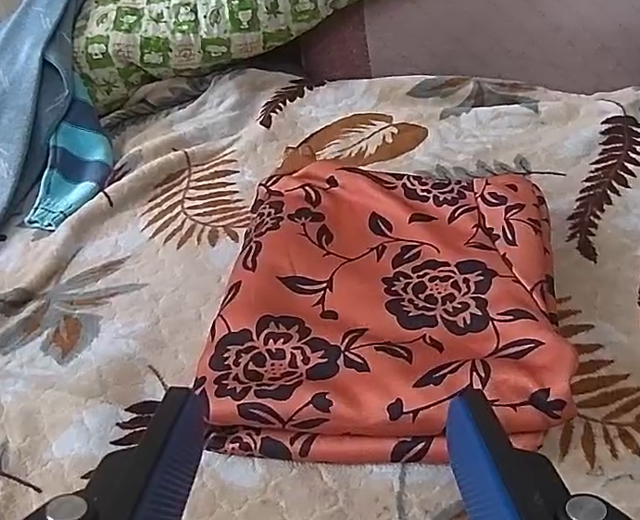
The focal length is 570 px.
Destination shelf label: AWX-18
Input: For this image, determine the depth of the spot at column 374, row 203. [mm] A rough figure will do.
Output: Approx. 462 mm.
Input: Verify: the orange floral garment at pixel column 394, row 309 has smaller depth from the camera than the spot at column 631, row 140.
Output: Yes.
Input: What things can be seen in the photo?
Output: A folded orange floral cloth, a cream leaf-patterned bedspread, a green and white patterned pillow or cushion, some blue fabric and two gripper fingers are in view.
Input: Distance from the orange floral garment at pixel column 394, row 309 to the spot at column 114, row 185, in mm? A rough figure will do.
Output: Approx. 359 mm.
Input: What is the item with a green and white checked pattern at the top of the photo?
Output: A pillow or cushion
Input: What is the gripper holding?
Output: Nothing; its fingers are open
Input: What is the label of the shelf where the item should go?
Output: The item should go to the shelf labelled AWX-18.
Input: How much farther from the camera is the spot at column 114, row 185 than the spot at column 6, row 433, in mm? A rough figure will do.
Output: Approx. 212 mm.
